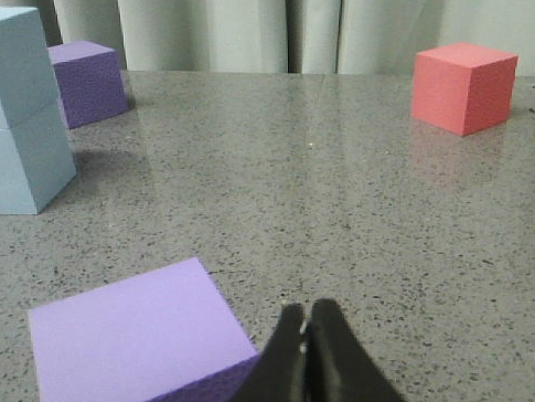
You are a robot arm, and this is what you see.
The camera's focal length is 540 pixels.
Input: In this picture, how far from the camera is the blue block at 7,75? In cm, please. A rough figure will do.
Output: 33
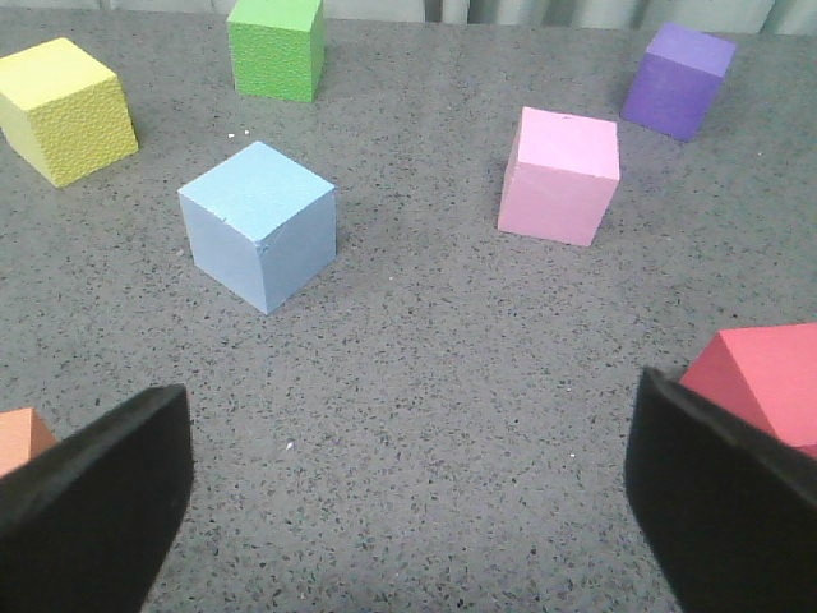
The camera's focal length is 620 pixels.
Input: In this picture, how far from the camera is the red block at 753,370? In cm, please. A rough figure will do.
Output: 29
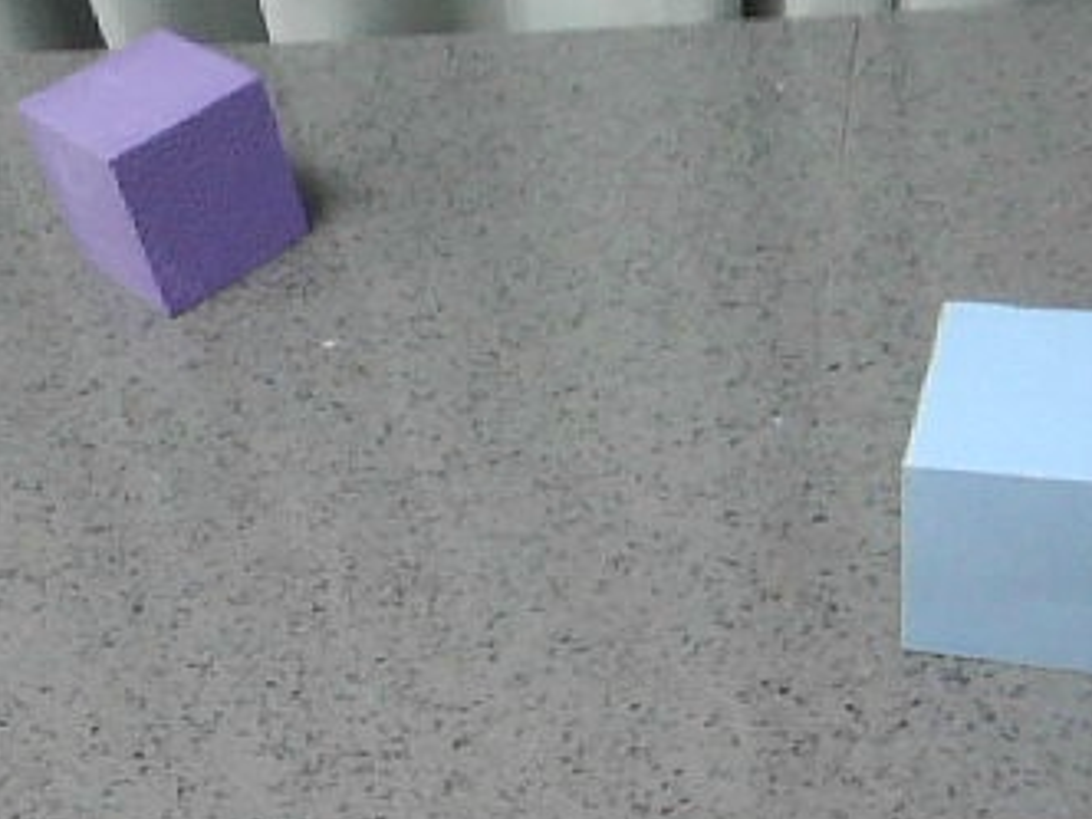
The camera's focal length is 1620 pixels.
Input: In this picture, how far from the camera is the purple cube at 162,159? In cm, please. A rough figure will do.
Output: 51
